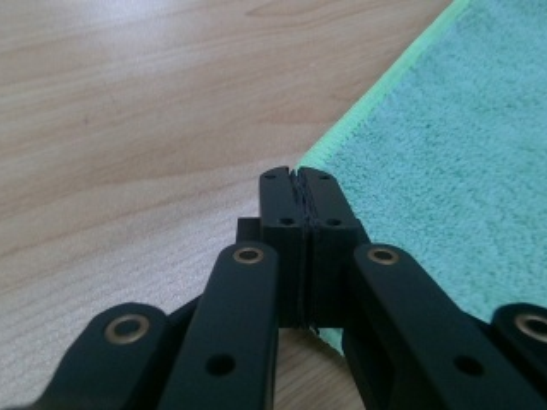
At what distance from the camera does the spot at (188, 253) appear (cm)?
That's 11.2 cm.
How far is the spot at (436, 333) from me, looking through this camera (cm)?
5.7 cm from the camera.
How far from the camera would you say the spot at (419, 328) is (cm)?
5.8 cm.
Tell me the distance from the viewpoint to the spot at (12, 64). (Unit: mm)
I'd estimate 131 mm.
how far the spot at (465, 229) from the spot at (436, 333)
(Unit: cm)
About 7.6 cm, straight-line.
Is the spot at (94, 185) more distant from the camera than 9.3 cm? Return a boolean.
True
